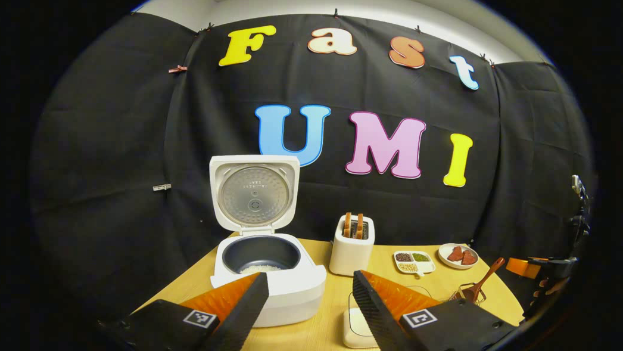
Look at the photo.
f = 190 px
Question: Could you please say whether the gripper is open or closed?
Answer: The gripper is open.

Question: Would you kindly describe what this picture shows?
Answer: A gripper faces a wooden table with an open white rice cooker, a white toaster holding bread and some plates of food, in front of a black curtain with colourful letters reading "Fast UMI".

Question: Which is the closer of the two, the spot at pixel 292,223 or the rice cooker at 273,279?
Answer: The rice cooker at 273,279.

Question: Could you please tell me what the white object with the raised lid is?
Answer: A rice cooker

